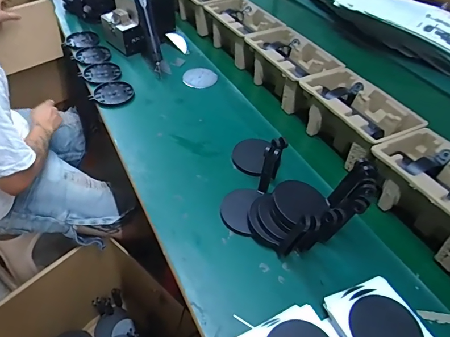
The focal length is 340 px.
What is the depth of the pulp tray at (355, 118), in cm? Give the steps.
Endpoints: (299, 81), (427, 123)
True size ≈ 28.8 cm
Size in the image = √((427 - 299)² + (123 - 81)²) = 135 px
Distance = focal length × true size / size in the image = 340 × 28.8 / 135 = 72.5 cm
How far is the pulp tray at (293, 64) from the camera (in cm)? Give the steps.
Endpoints: (244, 38), (344, 66)
True size ≈ 26.3 cm
Size in the image = √((344 - 244)² + (66 - 38)²) = 104 px
Distance = focal length × true size / size in the image = 340 × 26.3 / 104 = 86.0 cm
